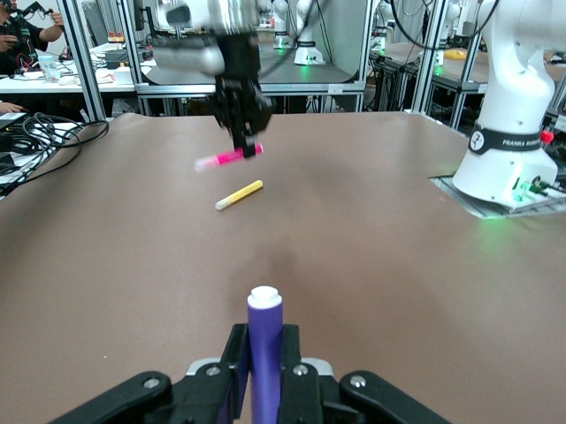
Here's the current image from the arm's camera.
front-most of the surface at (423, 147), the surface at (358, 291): the surface at (358, 291)
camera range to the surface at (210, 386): 10.9 centimeters
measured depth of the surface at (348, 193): 78.4 centimeters
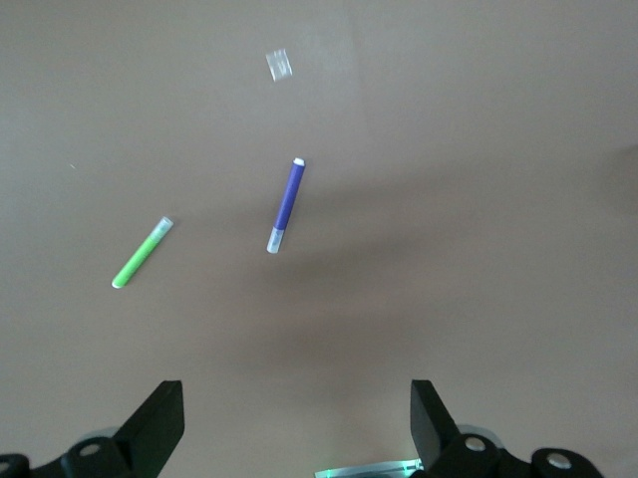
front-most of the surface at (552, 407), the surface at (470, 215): the surface at (470, 215)
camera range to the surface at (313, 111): 48.4 centimeters
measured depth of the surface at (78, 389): 61.8 centimeters
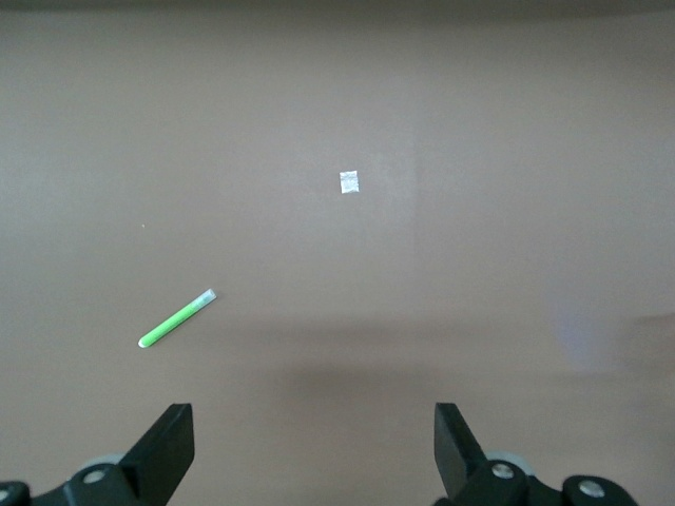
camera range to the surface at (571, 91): 54.9 centimeters
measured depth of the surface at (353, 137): 56.7 centimeters
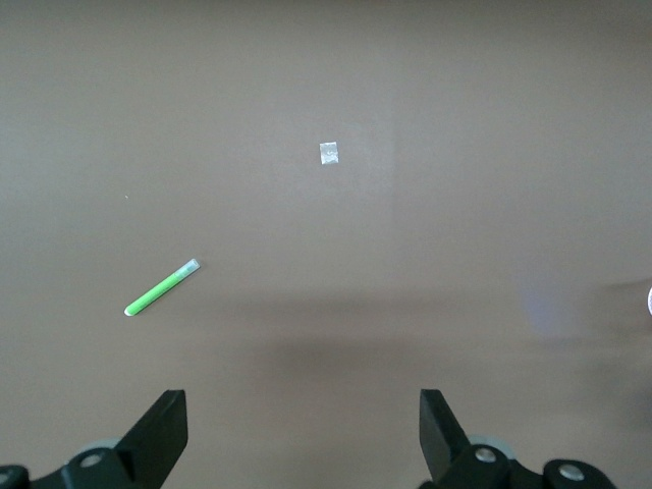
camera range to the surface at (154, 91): 56.2 centimeters
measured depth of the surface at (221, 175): 57.0 centimeters
